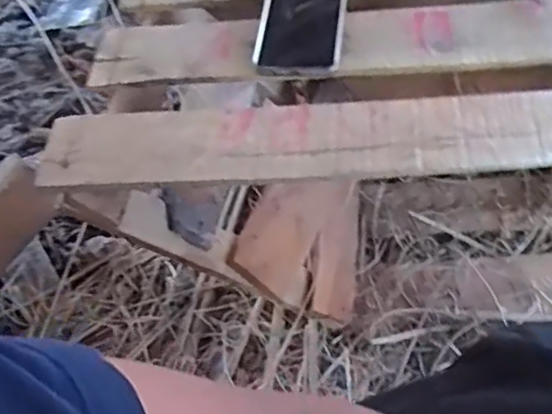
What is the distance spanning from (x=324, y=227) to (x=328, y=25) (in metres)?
0.242

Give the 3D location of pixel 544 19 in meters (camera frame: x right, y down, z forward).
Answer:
(0.255, -0.179, 0.551)

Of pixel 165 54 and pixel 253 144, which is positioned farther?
pixel 165 54

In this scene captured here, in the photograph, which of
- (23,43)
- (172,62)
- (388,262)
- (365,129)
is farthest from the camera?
(23,43)

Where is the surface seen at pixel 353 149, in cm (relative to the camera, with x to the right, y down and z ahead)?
(6.4, -4.7, 49.8)

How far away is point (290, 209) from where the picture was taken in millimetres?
683

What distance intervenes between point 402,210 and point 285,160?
0.300 metres

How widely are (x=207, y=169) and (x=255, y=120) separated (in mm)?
61

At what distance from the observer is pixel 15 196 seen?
2.572 ft

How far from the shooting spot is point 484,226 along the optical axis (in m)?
0.747

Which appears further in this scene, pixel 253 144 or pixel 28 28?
pixel 28 28

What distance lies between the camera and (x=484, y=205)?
76.4 centimetres

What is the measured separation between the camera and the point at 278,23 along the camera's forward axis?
1.927ft

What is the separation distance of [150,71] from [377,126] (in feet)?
0.743

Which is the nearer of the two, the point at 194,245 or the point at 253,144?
the point at 253,144

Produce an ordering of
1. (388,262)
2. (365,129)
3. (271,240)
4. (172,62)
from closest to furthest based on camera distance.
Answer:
(365,129) < (172,62) < (271,240) < (388,262)

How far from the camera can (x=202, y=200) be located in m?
0.628

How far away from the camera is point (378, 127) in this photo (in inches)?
20.04

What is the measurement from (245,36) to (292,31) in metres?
0.046

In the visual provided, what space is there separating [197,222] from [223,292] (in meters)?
0.177

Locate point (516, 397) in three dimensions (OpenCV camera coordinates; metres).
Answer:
(0.114, 0.091, 0.276)

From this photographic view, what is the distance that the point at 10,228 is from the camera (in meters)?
0.796

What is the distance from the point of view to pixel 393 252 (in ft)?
2.544
